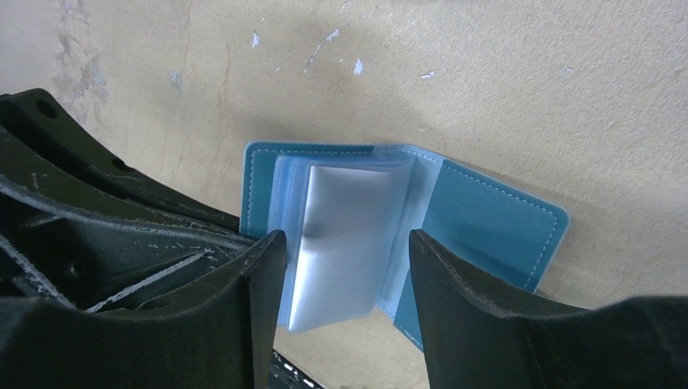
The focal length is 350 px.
- If the hand keeps moving straight where it points, how far until the fingertips are level with the wallet seen at (347,194)?
Options: 1.8 cm | 8.5 cm | 3.9 cm
- 1.8 cm
